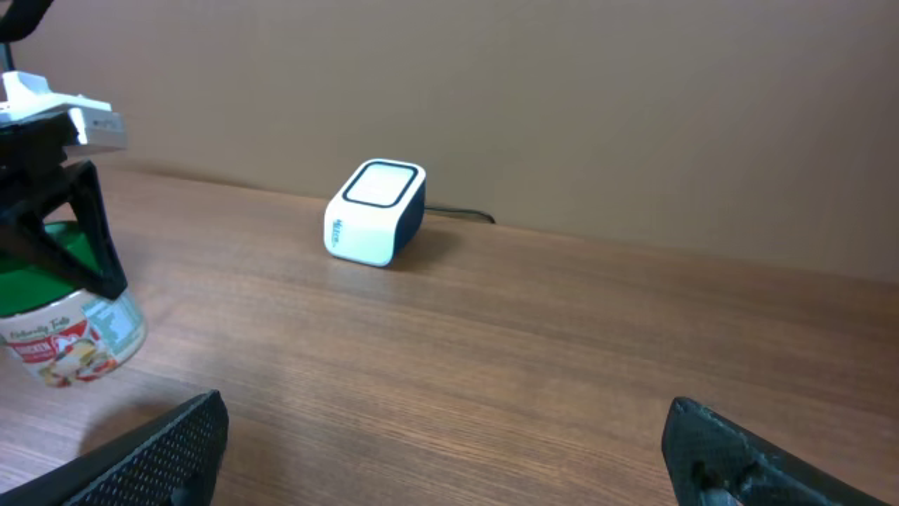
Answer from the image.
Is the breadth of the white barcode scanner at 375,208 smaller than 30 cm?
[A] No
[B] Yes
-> [B]
